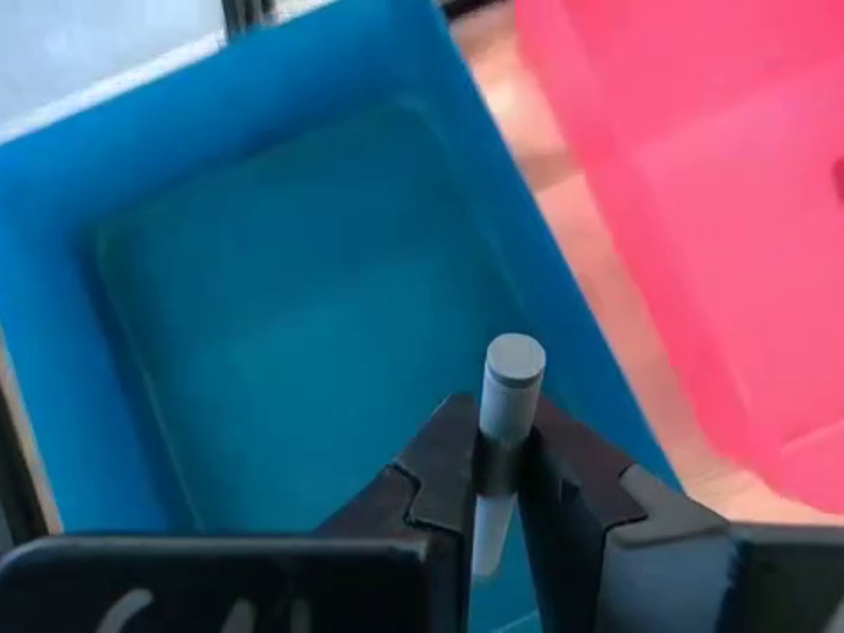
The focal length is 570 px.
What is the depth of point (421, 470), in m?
0.073
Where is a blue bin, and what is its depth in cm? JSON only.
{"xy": [262, 243], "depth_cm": 26.2}
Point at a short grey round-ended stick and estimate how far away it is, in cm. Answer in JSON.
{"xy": [512, 363], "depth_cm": 7.9}
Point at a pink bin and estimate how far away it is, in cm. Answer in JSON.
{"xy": [716, 95], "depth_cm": 26.9}
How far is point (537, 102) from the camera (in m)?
0.274
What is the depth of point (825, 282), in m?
0.255
